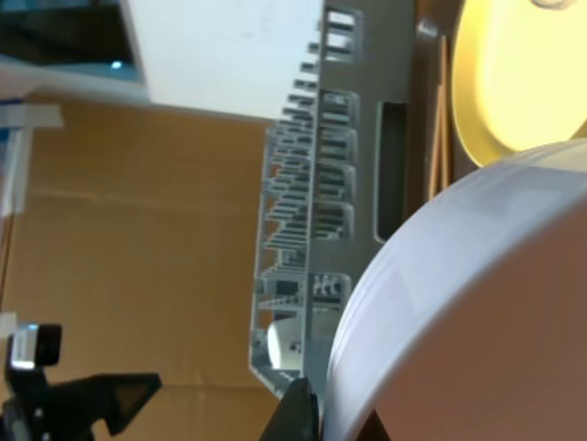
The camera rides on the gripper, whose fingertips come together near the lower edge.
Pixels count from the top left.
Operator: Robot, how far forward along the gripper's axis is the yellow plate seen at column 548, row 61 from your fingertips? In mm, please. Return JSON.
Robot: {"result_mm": 249}
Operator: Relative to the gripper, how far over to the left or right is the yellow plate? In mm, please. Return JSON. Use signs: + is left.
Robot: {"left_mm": -135}
